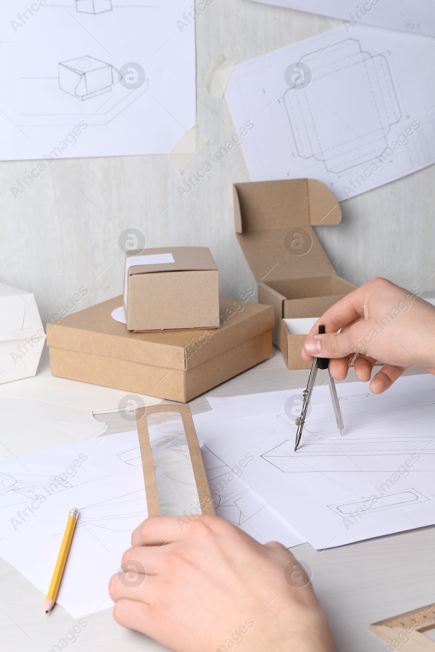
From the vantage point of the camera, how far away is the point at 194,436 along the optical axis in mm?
716

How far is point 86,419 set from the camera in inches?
33.2

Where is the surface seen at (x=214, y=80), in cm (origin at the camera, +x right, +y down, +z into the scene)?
(-1, -55, 125)

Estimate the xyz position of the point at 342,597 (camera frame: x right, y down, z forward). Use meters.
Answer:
(0.11, 0.24, 0.50)

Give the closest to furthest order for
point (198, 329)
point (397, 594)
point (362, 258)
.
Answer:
1. point (397, 594)
2. point (198, 329)
3. point (362, 258)

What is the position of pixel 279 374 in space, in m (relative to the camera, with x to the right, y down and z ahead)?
(0.11, 0.09, 1.03)

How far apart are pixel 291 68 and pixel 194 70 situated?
0.25 metres

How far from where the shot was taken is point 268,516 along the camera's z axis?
609 mm

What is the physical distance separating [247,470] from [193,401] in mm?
244

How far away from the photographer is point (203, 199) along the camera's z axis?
1.30 m

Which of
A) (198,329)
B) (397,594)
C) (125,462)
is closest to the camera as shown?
(397,594)

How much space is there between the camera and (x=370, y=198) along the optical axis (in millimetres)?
1463

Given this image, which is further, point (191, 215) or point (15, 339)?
point (191, 215)

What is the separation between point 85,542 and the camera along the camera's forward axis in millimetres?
570

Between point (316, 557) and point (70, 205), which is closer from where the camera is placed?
point (316, 557)

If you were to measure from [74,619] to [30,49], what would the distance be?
40.2 inches

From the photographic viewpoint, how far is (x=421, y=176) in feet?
4.93

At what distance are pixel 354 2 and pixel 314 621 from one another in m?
1.37

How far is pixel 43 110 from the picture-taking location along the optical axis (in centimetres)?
112

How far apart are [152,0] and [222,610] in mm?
1150

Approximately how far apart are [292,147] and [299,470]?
901mm

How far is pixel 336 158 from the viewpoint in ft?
4.59

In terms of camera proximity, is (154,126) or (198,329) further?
(154,126)
